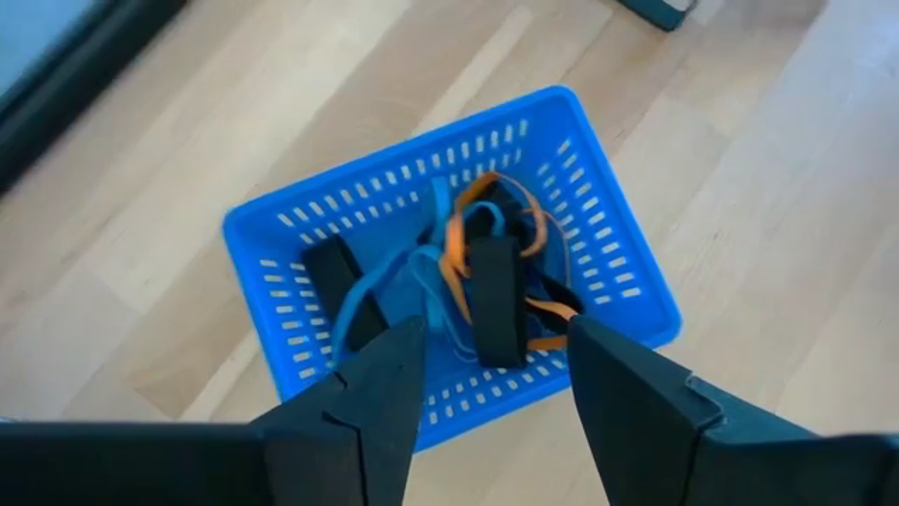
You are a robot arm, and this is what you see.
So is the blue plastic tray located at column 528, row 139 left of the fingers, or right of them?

Right

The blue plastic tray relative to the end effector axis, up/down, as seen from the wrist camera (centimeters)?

3.4 cm up

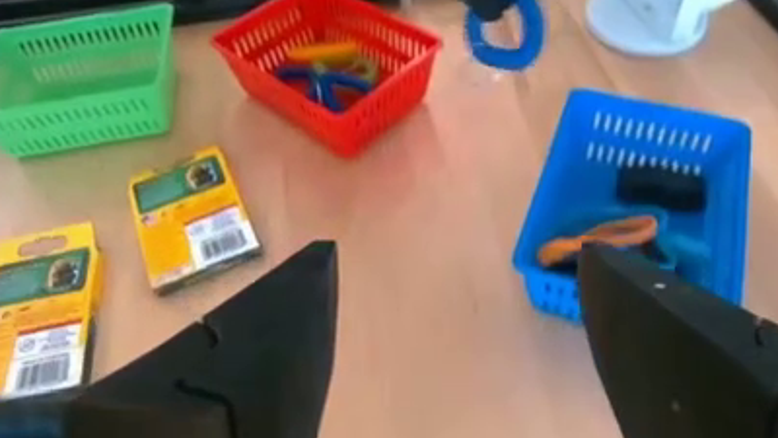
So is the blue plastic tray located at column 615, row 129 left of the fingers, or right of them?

Right

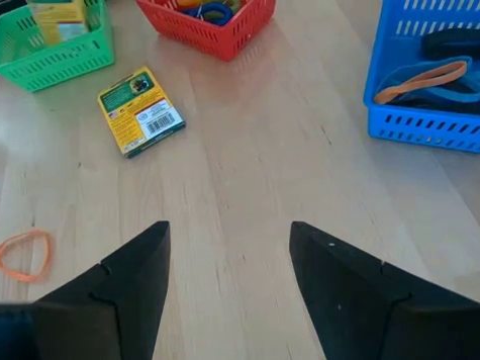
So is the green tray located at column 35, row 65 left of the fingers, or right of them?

Left

